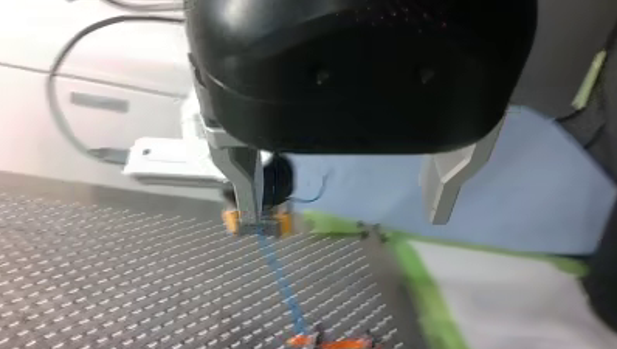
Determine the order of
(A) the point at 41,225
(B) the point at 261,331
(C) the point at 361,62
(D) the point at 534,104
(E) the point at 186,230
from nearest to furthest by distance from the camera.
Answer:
(C) the point at 361,62
(B) the point at 261,331
(A) the point at 41,225
(E) the point at 186,230
(D) the point at 534,104

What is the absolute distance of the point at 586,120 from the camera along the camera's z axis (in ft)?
3.431

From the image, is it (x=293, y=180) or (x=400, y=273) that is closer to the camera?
(x=293, y=180)

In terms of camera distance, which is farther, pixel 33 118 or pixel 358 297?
pixel 33 118

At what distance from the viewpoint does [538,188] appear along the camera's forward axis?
892mm

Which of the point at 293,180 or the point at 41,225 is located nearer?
the point at 293,180

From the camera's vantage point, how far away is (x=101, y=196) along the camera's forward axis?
0.612 m

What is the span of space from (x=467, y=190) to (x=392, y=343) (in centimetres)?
48.0

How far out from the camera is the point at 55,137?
1036mm

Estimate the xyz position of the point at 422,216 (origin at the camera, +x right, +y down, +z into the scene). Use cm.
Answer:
(19.0, 7.0, 78.1)

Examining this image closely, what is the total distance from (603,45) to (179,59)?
0.920 metres

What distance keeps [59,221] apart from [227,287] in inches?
8.46

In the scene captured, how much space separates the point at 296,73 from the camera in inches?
3.09

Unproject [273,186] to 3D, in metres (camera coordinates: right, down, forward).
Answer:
(-0.032, 0.011, 0.433)

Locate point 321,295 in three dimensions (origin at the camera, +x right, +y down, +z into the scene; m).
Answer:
(0.014, 0.132, 0.510)

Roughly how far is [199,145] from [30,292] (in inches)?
9.15

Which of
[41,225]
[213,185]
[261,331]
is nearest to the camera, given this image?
[213,185]

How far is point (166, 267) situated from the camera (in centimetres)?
49.9

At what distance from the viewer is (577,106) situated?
106.7 centimetres

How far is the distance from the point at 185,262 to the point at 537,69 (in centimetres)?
98.4

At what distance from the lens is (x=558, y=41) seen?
1080 millimetres

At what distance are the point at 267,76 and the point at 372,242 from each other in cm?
59.6

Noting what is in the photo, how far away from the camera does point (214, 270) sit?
511mm
